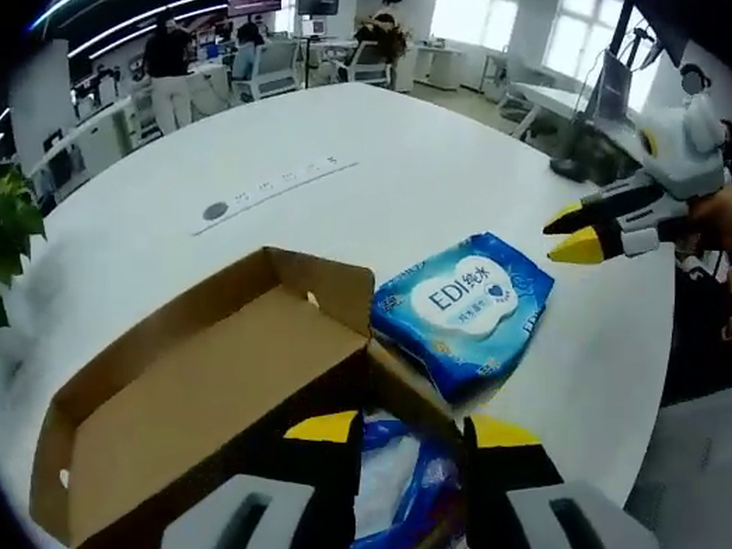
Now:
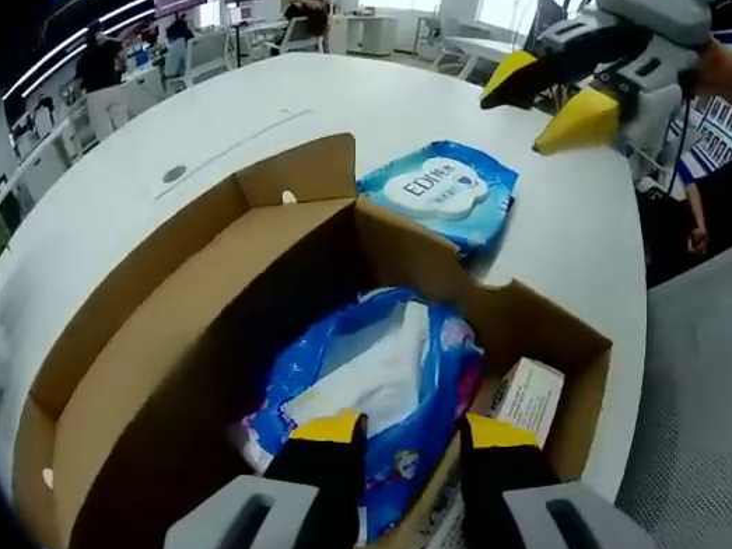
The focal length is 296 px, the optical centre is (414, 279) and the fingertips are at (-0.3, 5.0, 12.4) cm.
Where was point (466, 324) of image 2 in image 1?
[453, 463]
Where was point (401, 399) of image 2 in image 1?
[377, 519]
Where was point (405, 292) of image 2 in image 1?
[403, 427]
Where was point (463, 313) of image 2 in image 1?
[452, 452]
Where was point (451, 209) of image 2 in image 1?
[473, 330]
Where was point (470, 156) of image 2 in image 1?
[508, 255]
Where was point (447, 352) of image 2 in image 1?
[426, 488]
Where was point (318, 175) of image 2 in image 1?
[339, 299]
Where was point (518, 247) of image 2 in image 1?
[531, 375]
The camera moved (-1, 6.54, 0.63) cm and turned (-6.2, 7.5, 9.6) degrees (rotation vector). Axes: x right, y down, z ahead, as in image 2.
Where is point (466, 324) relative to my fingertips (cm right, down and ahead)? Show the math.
Same point in image 1: (453, 463)
Lens distortion: too large to triangulate
Depth by eye ≈ 15.7 cm
Right of the camera = (x − centre x) × depth ÷ focal length = (466 − 414) × 15.7 ÷ 296 = 2.8 cm
Down from the camera = (y − centre y) × depth ÷ focal length = (324 − 279) × 15.7 ÷ 296 = 2.4 cm
Offset = (right, down, depth) − fingertips = (2.8, 2.4, 15.7) − (-0.3, 5.0, 12.4) = (3.1, -2.6, 3.3) cm
Between the fingers? no
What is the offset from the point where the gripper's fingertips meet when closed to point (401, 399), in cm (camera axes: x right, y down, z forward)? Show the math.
Same point in image 1: (377, 519)
Lens distortion: too large to triangulate
Depth by eye ≈ 12.2 cm
Right of the camera ≈ -0.5 cm
Down from the camera ≈ 5.2 cm
Offset = (right, down, depth) − fingertips = (-0.5, 5.2, 12.2) − (-0.3, 5.0, 12.4) = (-0.2, 0.2, -0.2) cm
Between the fingers? yes
